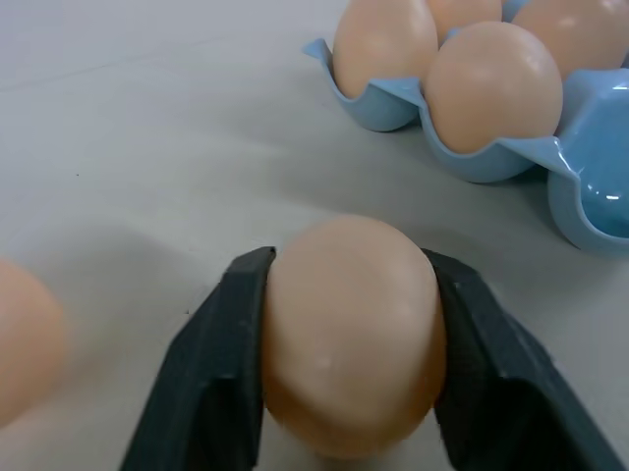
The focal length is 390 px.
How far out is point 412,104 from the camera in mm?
144

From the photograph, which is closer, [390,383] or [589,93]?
[390,383]

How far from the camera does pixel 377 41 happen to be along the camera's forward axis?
0.140 meters

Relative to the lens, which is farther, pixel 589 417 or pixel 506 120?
pixel 506 120

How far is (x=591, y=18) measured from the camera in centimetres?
13.2

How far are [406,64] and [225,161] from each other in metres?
0.076

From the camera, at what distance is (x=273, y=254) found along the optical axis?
3.66 inches

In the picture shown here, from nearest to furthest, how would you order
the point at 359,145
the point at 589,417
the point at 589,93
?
the point at 589,417 → the point at 589,93 → the point at 359,145

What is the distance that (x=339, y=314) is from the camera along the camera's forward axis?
0.225 ft

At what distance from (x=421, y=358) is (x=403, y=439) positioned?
0.016 m

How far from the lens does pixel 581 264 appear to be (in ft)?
0.386

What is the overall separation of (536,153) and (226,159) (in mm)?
106

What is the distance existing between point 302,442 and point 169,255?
7.0cm

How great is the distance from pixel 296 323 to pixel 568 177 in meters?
0.088

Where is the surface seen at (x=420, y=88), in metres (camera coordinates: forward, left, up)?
(0.137, -0.038, 0.053)

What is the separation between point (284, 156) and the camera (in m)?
0.152

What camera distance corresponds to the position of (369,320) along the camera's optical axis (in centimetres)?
6.8

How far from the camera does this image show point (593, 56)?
0.135 meters

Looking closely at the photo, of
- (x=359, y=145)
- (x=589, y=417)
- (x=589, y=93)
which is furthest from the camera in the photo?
(x=359, y=145)

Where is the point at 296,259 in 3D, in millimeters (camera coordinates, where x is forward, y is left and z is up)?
(79, 4, -5)

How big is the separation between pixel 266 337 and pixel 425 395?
0.101 ft

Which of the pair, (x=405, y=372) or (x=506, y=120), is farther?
(x=506, y=120)

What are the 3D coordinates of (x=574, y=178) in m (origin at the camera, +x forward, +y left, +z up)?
(0.105, -0.071, 0.016)
